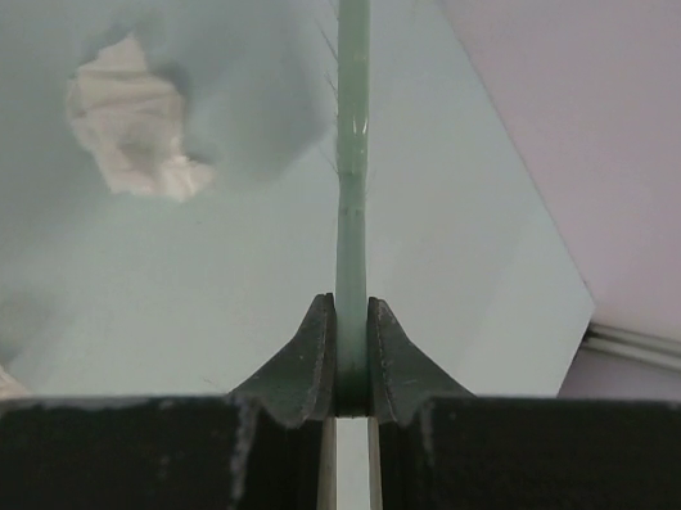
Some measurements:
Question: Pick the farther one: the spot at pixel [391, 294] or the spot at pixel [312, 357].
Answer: the spot at pixel [391, 294]

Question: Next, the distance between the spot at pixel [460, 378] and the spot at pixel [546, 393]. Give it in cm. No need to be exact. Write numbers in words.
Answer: seventeen centimetres

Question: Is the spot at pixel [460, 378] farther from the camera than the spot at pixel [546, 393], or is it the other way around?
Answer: the spot at pixel [546, 393]

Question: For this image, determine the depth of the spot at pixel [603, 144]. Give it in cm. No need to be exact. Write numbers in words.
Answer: thirty-nine centimetres

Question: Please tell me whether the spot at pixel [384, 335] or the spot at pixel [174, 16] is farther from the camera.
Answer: the spot at pixel [174, 16]

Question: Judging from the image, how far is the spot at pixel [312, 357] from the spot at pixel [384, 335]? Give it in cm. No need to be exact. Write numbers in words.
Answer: two centimetres

